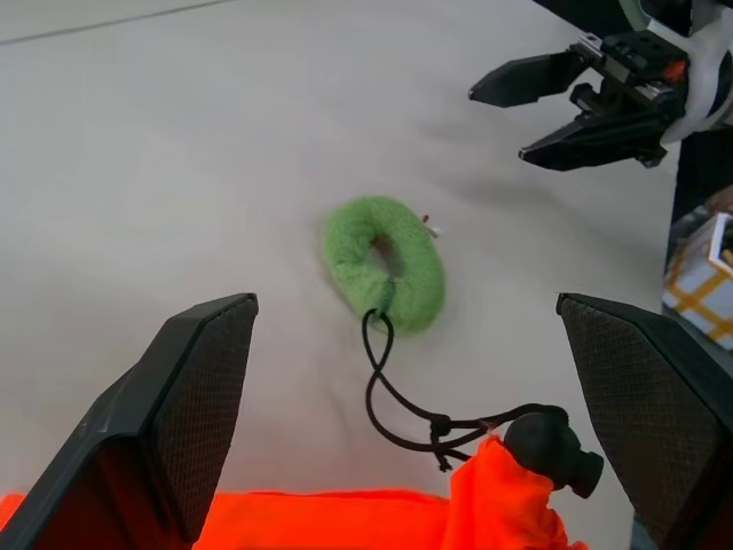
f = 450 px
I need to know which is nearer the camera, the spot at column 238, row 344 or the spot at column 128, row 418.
The spot at column 128, row 418
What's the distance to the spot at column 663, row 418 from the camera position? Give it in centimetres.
Approximately 6.8 cm
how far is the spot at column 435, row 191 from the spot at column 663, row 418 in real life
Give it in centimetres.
Approximately 23.6 cm
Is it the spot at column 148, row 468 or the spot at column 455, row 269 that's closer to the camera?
The spot at column 148, row 468
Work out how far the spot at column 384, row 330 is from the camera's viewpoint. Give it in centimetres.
Approximately 20.9 cm
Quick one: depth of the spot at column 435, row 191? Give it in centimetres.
Approximately 29.1 cm
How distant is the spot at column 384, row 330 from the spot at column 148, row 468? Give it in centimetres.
Approximately 15.4 cm
